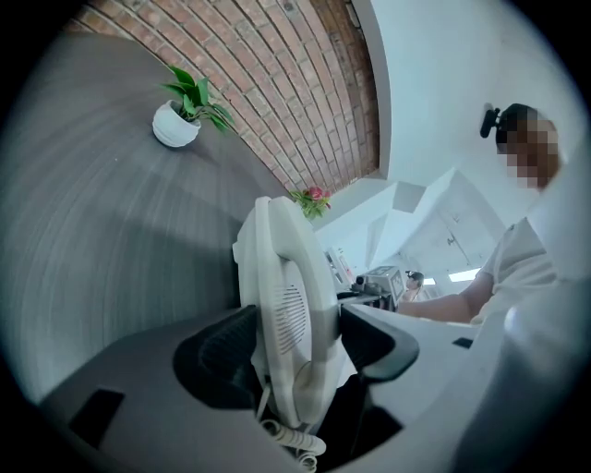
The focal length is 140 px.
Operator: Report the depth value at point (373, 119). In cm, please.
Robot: 58.3
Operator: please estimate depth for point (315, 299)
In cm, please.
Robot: 7.6
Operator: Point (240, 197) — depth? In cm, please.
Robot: 25.1
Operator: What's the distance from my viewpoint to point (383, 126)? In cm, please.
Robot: 55.4
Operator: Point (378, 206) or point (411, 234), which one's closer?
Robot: point (378, 206)
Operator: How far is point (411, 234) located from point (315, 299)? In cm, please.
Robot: 407.7
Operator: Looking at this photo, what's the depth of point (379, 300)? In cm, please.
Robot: 22.4
